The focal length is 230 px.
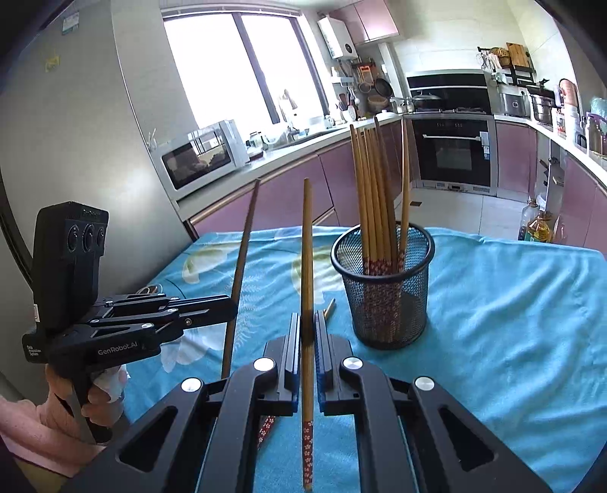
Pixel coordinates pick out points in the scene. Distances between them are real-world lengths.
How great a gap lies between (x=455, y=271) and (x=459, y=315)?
0.233ft

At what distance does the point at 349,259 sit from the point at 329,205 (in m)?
1.07

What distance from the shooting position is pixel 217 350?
10.80 inches

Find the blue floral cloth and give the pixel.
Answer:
[512,322]

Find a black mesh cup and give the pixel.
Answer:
(383, 292)

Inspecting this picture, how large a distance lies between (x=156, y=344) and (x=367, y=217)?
0.20 metres

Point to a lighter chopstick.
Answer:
[307, 247]

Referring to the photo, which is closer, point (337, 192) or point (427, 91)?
point (337, 192)

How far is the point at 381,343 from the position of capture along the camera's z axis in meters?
0.21

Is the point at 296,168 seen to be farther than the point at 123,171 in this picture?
Yes

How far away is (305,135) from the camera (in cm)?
163.4

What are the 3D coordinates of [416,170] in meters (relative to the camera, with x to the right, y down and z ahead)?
(1.146, -0.942, 2.065)

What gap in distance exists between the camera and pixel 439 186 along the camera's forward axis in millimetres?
2007

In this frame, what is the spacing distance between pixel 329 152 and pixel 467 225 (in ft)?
3.90

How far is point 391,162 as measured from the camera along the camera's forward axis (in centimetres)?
176.1

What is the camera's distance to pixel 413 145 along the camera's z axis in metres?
1.91

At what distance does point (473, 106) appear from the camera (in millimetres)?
1437

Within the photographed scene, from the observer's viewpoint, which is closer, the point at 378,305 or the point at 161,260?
the point at 378,305

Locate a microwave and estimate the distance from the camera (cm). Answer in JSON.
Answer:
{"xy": [201, 156], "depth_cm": 85.4}

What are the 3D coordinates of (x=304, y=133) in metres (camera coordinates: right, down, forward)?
(0.001, -1.014, 1.636)

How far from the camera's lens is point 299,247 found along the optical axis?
415 mm
